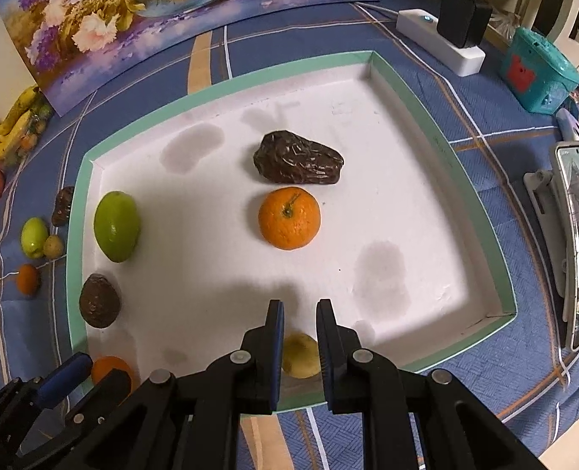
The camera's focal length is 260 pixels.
Relative to the camera, the small yellow fruit at pixel (300,353) sits at a depth of 12.0 cm.
Looking through the camera, the point at (355,452) is about 11.2 cm away.
The range from the camera to the point at (306,170) is 14.9 cm.
The camera depth at the point at (460,149) is 16.6 cm.
From the lens, the point at (499,302) is about 11.5 cm away.
Subtracting the depth of the point at (458,152) from that of the point at (291,92) gives 3.6 cm.
The depth of the point at (137,153) is 20.8 cm.
